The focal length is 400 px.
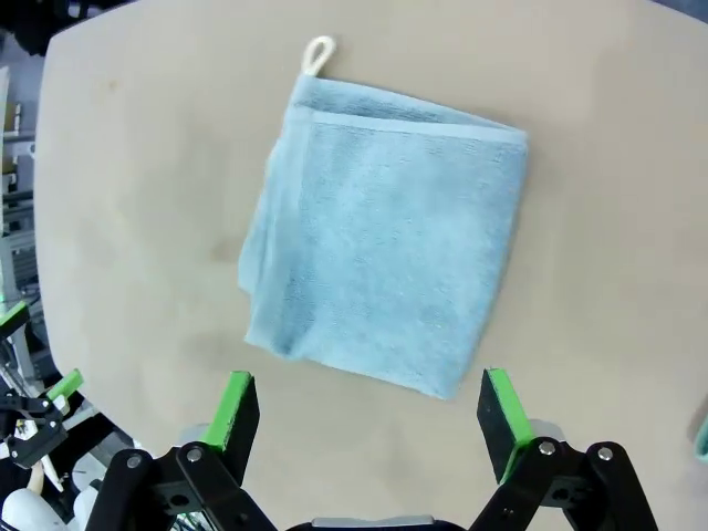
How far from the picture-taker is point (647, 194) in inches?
7.75

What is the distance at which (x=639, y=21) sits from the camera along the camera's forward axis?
16.9 cm

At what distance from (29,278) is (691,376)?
6.104 ft

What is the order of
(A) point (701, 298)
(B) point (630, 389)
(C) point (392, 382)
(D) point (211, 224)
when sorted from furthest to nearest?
(D) point (211, 224), (C) point (392, 382), (B) point (630, 389), (A) point (701, 298)

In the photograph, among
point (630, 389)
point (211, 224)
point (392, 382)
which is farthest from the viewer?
point (211, 224)

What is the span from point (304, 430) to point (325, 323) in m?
0.12

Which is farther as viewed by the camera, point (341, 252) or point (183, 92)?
point (183, 92)

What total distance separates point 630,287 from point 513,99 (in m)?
0.14

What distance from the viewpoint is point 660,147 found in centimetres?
18.6

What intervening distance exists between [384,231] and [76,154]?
0.43 metres

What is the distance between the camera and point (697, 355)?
199 millimetres

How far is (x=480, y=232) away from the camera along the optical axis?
24.6 centimetres

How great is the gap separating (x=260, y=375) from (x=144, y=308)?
0.561 feet

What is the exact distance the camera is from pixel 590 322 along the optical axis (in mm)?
230

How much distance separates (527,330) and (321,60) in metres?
0.24

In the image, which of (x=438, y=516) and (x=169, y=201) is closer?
(x=438, y=516)

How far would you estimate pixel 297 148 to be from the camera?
11.11 inches

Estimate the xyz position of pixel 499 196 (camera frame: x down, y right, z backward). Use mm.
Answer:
(-46, 89, -234)

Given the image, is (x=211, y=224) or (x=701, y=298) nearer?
(x=701, y=298)

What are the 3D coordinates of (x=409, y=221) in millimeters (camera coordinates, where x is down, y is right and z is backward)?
(-33, 36, -264)

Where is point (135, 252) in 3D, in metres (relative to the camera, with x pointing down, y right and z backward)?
(-0.021, -0.243, -0.397)

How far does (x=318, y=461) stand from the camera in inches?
14.00

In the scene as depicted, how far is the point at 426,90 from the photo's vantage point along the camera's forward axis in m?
0.24
